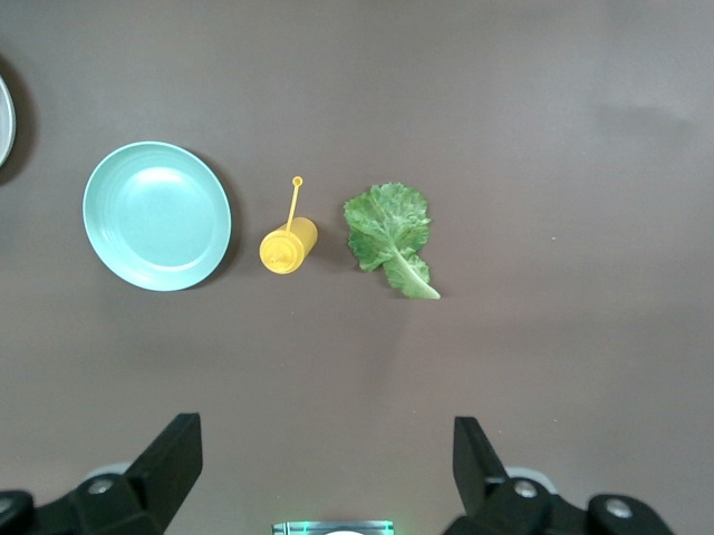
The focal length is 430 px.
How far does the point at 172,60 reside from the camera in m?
0.553

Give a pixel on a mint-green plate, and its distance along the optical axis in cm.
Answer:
[156,216], 59.2 cm

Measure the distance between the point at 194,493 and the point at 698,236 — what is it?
0.850 meters

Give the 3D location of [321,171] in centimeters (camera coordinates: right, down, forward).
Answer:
(-5.1, -13.2, 58.2)

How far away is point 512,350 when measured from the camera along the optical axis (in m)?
0.634

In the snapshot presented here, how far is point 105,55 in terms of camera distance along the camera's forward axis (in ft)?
1.814

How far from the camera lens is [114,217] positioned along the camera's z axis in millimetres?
589

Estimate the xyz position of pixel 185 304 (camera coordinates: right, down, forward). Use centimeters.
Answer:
(-25.2, 5.2, 62.5)

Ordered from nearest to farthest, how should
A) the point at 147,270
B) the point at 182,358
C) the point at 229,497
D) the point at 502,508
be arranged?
the point at 502,508
the point at 147,270
the point at 182,358
the point at 229,497

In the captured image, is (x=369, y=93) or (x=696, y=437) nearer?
(x=369, y=93)

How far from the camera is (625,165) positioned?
57.5 cm

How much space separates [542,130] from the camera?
22.32 inches

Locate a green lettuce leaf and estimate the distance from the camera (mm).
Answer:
(386, 230), 578 mm

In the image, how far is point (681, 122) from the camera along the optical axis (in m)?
0.563

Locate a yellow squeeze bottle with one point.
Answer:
[288, 246]

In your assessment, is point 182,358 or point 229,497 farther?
point 229,497

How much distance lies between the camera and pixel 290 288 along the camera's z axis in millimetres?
618

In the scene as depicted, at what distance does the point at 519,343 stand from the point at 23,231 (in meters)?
0.728

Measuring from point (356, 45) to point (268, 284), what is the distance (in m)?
0.340

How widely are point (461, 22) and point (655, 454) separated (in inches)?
27.53
